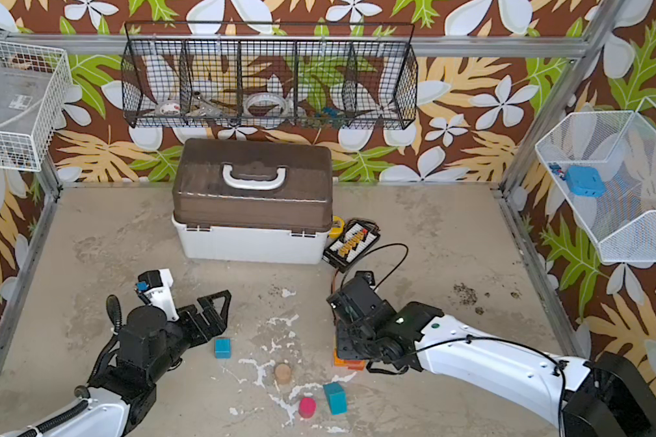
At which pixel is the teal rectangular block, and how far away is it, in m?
(336, 397), 0.875 m
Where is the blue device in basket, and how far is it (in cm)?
(583, 180), 87.2 cm
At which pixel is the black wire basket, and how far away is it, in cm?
(188, 80), 99.6 cm
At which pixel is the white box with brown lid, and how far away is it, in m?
(233, 200), 0.913 m
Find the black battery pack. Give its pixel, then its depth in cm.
(359, 236), 110.1 cm
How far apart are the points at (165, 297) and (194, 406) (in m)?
0.237
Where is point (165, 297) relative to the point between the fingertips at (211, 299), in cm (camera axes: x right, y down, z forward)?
-6.8, -1.4, -8.3
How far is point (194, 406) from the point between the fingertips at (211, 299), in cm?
20.3
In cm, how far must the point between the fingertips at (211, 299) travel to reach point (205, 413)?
21.1
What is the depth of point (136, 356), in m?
0.651
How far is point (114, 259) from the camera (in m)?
1.084
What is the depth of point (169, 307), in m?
0.774
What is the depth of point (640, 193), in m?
0.834
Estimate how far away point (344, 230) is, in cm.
110.9
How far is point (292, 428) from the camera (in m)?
0.852
